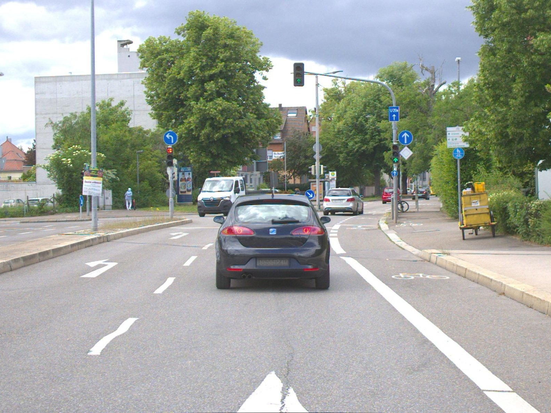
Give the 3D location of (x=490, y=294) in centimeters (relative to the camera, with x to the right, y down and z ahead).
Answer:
(320, 130, 1752)

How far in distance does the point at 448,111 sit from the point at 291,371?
51.7m

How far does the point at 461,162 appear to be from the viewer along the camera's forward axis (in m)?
43.7

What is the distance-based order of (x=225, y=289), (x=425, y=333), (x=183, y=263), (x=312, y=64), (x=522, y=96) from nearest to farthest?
(x=425, y=333), (x=225, y=289), (x=183, y=263), (x=522, y=96), (x=312, y=64)

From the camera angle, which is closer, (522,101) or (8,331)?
(8,331)

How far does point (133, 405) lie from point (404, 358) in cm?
342

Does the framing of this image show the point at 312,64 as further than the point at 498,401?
Yes

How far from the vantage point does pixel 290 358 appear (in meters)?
10.9

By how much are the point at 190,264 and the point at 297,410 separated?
52.6 ft

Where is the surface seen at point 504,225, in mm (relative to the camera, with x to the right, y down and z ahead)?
(5915, 497, 30446)

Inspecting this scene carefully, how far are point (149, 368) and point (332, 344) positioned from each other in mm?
2505

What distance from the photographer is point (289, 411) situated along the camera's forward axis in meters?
8.35

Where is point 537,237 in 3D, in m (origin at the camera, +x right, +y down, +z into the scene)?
(6.44, 0.77, 29.06)

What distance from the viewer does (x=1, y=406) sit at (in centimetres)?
834

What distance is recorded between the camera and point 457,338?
12.5 meters

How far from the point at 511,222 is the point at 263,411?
23.9 metres

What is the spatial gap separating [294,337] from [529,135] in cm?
1607

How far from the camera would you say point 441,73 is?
64108 millimetres

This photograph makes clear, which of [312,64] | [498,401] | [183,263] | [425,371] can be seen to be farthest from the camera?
[312,64]

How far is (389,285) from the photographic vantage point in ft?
62.6

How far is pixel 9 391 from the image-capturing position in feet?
29.6

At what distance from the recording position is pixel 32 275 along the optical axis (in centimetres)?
2042

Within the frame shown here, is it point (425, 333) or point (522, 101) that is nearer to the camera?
point (425, 333)
